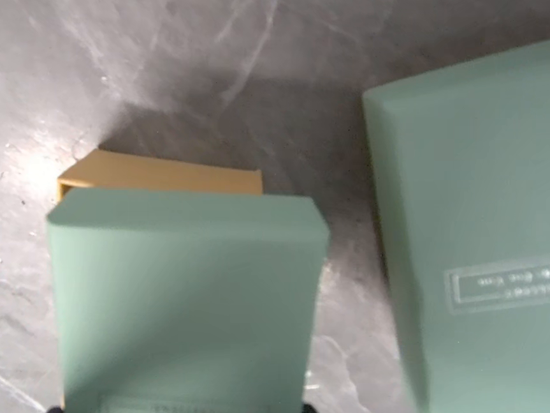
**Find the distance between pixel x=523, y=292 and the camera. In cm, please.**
10.5 cm or so.

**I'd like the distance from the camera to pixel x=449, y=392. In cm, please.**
Maybe 11.5 cm.

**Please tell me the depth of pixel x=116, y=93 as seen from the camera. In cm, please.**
I'd say 11.0 cm.

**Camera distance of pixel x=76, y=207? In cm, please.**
Approximately 7.5 cm.

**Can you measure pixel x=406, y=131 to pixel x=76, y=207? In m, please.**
It's about 0.064 m.

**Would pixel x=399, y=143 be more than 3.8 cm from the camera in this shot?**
Yes.

